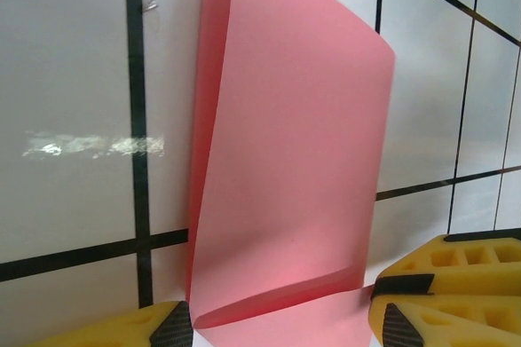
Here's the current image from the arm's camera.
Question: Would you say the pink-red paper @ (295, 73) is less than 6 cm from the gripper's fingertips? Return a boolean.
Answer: false

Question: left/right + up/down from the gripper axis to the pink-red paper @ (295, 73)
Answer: right 0.3 cm; up 5.5 cm

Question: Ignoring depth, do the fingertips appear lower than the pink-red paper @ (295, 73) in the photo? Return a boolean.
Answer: true

